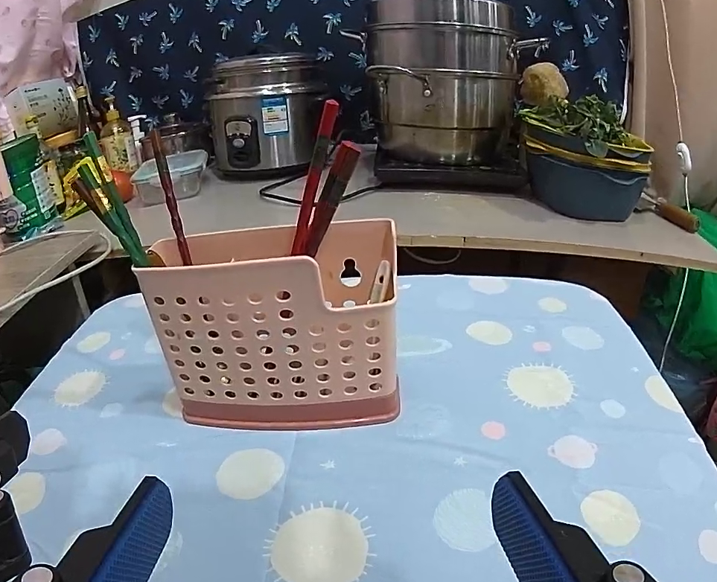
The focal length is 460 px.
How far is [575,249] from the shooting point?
616mm

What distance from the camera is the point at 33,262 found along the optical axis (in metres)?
0.574

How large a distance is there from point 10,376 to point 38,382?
260 millimetres

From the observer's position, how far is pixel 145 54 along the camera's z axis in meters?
1.056

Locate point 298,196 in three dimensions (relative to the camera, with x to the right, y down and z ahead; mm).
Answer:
(-104, -167, 799)

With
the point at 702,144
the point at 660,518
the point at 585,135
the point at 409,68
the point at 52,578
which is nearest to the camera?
the point at 52,578

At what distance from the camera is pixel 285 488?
30.0 cm

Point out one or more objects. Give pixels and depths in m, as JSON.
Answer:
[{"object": "pink perforated utensil holder", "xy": [282, 338], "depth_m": 0.318}, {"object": "blue planet-print tablecloth", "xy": [517, 457], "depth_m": 0.312}, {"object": "pale utensil", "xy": [380, 282], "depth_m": 0.357}]

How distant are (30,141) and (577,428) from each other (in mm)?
971

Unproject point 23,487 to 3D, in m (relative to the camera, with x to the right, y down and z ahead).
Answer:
(-0.286, 0.157, 0.289)

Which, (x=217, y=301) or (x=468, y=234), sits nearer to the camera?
(x=217, y=301)

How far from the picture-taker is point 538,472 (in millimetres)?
296

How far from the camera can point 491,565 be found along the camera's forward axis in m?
0.235

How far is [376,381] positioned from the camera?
343mm

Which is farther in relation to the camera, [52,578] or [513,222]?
[513,222]

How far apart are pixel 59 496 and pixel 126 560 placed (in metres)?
0.309

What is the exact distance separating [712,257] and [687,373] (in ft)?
1.030

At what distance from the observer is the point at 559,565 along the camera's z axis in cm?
6.6
